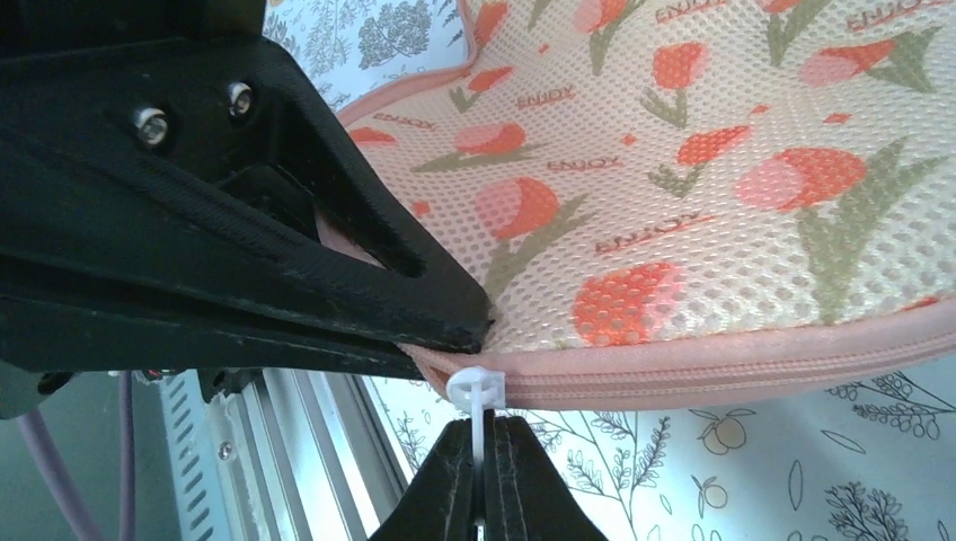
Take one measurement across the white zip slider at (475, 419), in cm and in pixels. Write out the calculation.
Actual size: about 1.7 cm
Edge pixels: (475, 366), (475, 469)
Apparent size = 469 - 366 = 103 px
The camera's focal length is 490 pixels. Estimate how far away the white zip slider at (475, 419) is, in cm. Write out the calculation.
Distance = focal length * actual size / apparent size = 490 * 1.7 / 103 = 8.1 cm
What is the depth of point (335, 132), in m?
0.102
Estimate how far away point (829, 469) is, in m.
0.141
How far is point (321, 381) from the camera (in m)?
0.255
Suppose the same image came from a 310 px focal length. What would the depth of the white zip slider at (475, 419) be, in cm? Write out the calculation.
Distance = focal length * actual size / apparent size = 310 * 1.7 / 103 = 5.1 cm
